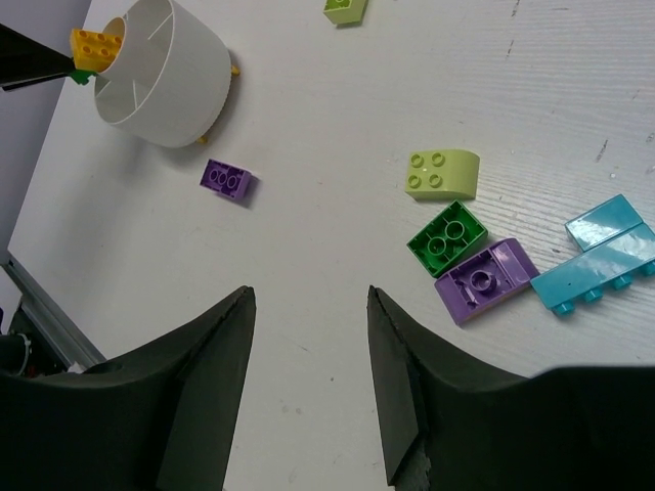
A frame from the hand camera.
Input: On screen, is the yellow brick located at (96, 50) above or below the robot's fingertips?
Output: In the camera image, the yellow brick located at (96, 50) is above the robot's fingertips.
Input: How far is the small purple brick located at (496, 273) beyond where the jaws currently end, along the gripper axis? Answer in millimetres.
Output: 71 millimetres from the fingertips.
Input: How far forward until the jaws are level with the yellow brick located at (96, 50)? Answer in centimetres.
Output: 32.1 centimetres.
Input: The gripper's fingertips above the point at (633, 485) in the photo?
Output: Yes.
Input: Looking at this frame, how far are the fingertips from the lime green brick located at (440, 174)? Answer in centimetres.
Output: My estimate: 17.8 centimetres.
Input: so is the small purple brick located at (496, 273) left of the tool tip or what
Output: No
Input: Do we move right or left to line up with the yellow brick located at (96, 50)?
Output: It's left for the yellow brick located at (96, 50).
